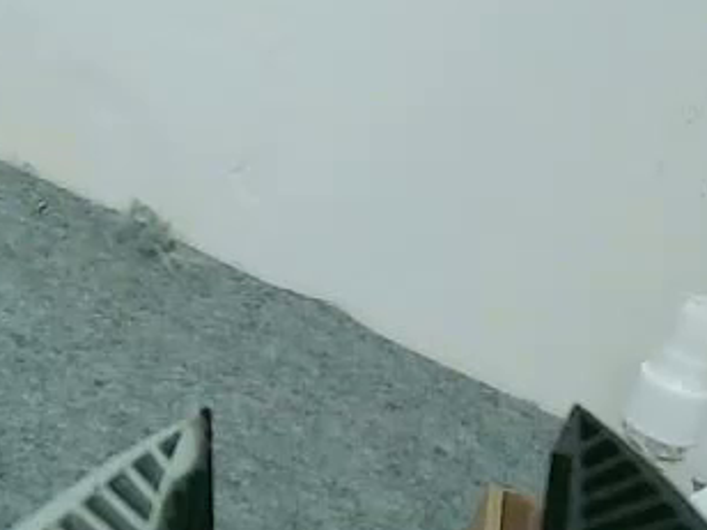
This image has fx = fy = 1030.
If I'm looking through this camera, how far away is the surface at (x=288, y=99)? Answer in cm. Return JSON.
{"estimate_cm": 55.8}
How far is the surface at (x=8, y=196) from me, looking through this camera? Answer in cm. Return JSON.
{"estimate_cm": 57.9}
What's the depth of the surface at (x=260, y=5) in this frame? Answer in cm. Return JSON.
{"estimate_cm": 54.0}
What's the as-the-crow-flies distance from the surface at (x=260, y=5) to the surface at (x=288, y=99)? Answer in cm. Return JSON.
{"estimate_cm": 5.1}
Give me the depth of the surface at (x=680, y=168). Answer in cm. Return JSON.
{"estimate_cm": 50.9}
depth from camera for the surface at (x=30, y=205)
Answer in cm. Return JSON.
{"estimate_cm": 57.9}
